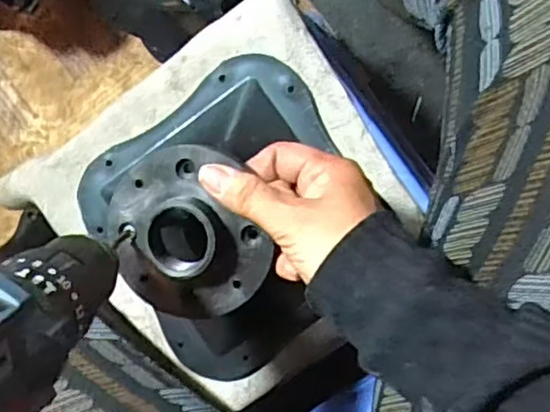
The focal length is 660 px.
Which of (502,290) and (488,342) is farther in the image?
(502,290)

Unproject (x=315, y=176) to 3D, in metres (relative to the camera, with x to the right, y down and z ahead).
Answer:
(0.022, -0.016, 0.359)

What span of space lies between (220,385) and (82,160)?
0.194 m

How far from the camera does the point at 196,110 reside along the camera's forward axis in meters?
0.464

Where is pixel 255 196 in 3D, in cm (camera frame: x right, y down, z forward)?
(-1.0, -0.5, 34.2)

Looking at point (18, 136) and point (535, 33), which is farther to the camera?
point (18, 136)

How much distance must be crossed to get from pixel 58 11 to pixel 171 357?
0.473 metres

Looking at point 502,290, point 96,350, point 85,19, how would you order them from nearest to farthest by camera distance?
1. point 502,290
2. point 96,350
3. point 85,19

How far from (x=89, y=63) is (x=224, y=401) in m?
0.461

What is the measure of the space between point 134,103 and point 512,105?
0.268 metres

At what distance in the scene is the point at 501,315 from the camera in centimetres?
30.2

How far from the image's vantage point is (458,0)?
368mm

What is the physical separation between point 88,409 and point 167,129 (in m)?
0.195

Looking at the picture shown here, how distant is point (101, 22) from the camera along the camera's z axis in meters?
0.758

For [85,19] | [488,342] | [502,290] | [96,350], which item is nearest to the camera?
[488,342]

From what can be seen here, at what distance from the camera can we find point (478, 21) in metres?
0.352

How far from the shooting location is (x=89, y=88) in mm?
764

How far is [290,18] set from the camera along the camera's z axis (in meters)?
0.459

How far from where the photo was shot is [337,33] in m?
0.721

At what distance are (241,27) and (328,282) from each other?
0.225 m

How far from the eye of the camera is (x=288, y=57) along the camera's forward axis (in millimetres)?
462

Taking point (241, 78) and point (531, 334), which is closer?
point (531, 334)

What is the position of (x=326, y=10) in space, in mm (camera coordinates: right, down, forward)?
(56, -214, 718)
